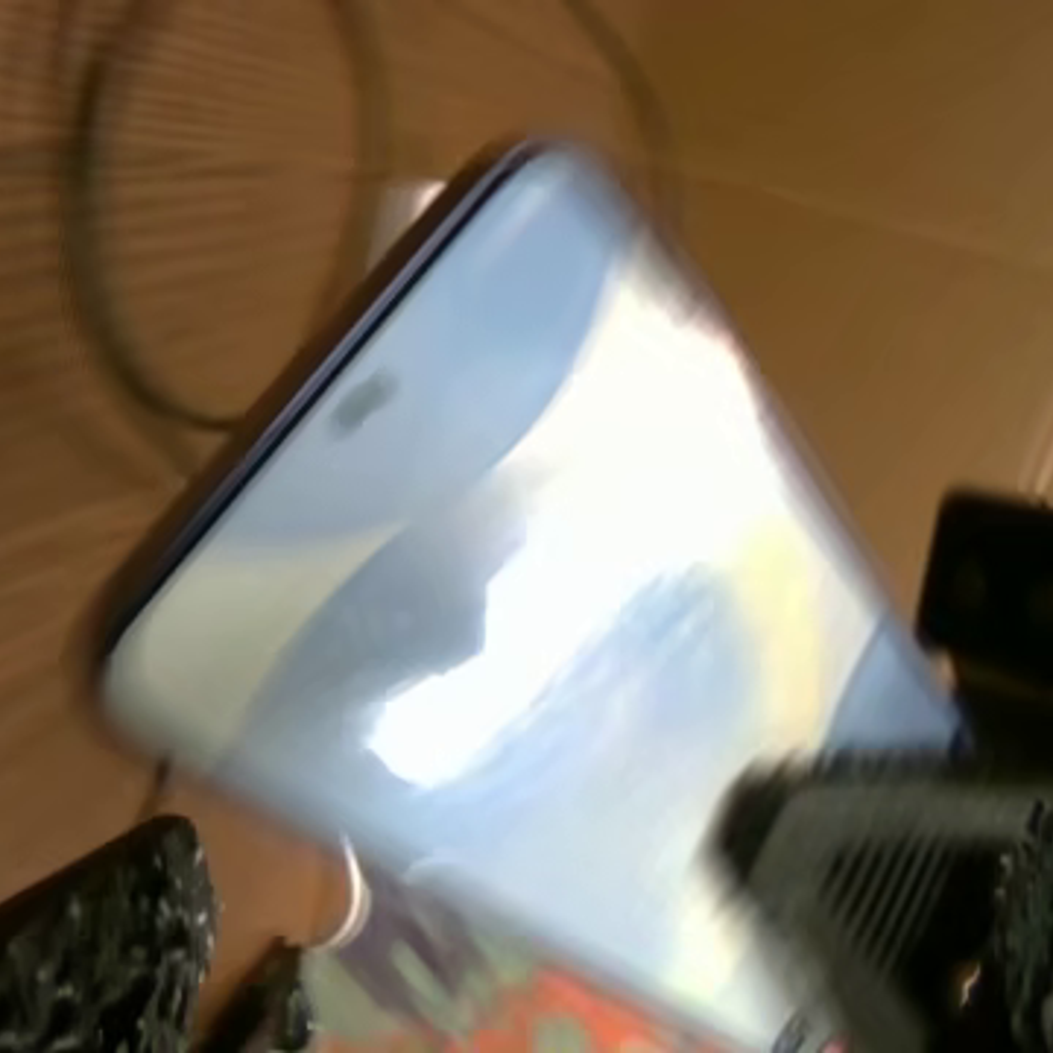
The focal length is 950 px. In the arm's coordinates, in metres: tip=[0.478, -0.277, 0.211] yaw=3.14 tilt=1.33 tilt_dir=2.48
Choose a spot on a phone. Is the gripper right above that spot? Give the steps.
Phone: at (498, 604)
Spot straight below the gripper: (346, 772)
Offset right in the image ≈ 0.023 m
Offset up in the image ≈ 0.000 m
Image right, in the arm's axes = (cos(yaw), sin(yaw)) = (cos(3.14), sin(3.14)) = (-1.000, 0.002)
Image up, in the arm's axes = (-sin(yaw), cos(yaw)) = (-0.002, -1.000)
Move = offset right × image right + offset up × image up = 0.023 × (-1.000, 0.002) + 0.000 × (-0.002, -1.000) = (-0.023, 0.000) m
Target = tip + move = (0.478, -0.277) + (-0.023, 0.000) = (0.455, -0.277) m
Distance to move = √((-0.023)² + 0.000²) = 0.023 m
Lined up (within 0.02 m)? 0.023 ≥ 0.02, so no
